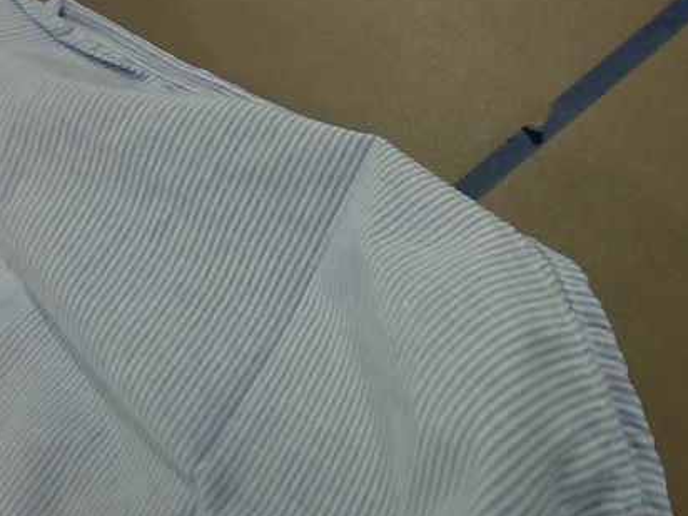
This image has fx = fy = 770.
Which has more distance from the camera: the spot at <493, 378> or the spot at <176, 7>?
the spot at <176, 7>
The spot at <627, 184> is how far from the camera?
23.4 centimetres
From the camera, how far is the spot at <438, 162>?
26.0 centimetres
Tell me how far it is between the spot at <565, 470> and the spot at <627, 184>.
10.9 centimetres
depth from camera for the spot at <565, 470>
15.9 centimetres
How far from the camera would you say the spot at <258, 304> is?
22.5 centimetres
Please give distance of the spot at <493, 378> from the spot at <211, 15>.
22.4 centimetres
